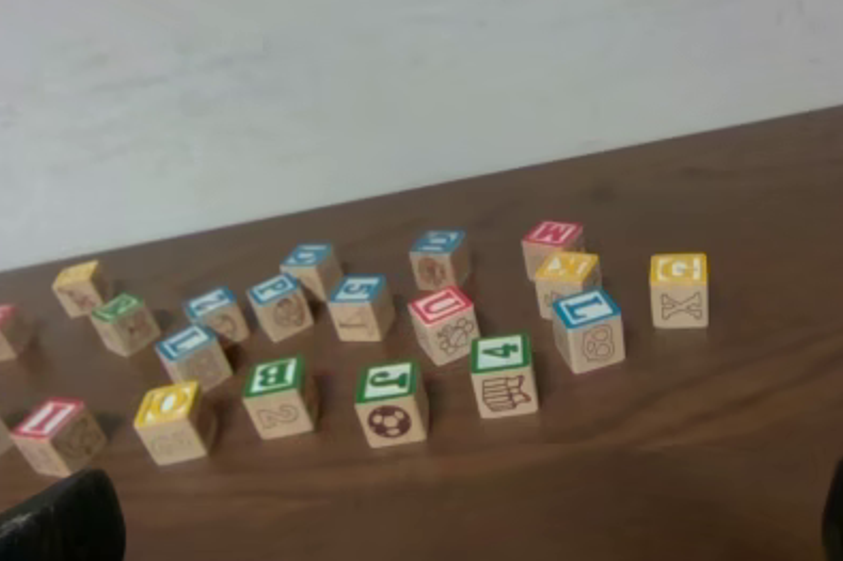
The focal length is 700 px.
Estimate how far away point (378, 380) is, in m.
0.349
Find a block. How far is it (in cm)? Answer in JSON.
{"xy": [389, 402], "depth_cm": 33.8}
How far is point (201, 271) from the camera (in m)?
0.567
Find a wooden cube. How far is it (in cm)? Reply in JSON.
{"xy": [56, 438], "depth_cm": 36.6}
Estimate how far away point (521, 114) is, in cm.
59.6
